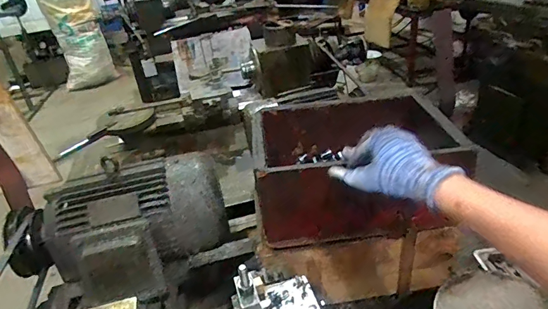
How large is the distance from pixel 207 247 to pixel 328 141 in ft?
1.065

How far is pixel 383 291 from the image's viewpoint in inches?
29.80

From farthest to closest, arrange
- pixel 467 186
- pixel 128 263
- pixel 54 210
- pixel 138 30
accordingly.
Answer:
pixel 138 30, pixel 54 210, pixel 128 263, pixel 467 186

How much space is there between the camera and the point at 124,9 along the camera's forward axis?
2591mm

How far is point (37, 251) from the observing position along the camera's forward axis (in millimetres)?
713

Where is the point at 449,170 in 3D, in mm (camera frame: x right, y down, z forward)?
(190, 17, 429)

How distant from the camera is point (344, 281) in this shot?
76.8 centimetres

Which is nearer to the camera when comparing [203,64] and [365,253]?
[365,253]

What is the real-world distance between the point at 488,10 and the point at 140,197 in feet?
8.385

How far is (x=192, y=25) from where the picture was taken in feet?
9.149

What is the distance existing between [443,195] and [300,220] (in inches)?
11.21

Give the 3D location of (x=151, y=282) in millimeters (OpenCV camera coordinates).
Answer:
(-197, 205, 638)

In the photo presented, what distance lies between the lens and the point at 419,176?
0.431 meters

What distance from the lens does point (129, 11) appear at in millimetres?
2601

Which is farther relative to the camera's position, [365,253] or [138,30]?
[138,30]

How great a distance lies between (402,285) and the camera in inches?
29.67

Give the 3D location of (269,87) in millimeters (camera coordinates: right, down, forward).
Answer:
(-14, -230, 1352)

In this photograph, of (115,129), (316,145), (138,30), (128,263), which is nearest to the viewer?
(128,263)

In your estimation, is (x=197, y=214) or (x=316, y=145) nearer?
(x=197, y=214)

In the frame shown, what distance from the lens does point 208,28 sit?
281.2 cm

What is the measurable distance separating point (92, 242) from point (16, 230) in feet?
0.624

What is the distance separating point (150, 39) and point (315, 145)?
2258 millimetres

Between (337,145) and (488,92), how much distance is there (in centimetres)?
193.0
